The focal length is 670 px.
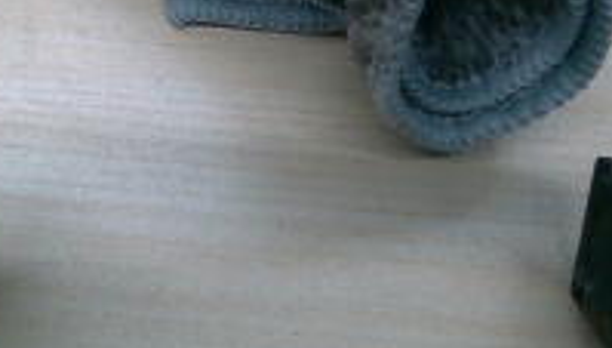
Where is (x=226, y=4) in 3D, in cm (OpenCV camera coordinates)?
(-1.4, -3.0, 11.8)

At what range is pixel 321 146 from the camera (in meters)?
0.11

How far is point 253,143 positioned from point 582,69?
0.162 feet

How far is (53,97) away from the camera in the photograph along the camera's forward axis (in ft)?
0.36

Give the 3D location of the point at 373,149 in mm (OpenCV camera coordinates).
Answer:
(11, -4, 113)

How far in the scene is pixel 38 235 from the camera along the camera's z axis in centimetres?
9.9

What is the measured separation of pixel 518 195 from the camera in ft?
0.37

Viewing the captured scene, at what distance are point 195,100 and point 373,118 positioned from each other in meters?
0.03

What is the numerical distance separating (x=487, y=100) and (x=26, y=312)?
0.07 m

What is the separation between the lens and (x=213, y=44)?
0.12 m

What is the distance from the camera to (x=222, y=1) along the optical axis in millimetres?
118

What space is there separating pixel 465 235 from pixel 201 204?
0.04 meters

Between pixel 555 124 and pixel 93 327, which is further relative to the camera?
pixel 555 124

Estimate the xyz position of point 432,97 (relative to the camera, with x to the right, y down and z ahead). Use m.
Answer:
(0.018, -0.011, 0.101)

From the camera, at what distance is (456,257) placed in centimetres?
10.6

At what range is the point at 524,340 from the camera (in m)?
0.10

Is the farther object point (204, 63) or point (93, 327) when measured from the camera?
point (204, 63)

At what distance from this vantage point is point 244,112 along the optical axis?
0.11 meters
